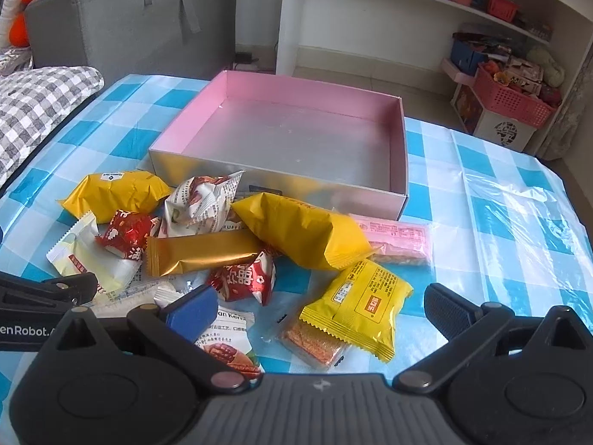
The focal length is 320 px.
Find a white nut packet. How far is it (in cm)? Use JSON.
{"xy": [198, 208], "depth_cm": 22.4}
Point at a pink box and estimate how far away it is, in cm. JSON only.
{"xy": [329, 146], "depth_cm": 37.8}
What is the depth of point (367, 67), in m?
1.256
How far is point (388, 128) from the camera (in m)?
0.418
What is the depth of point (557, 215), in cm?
35.6
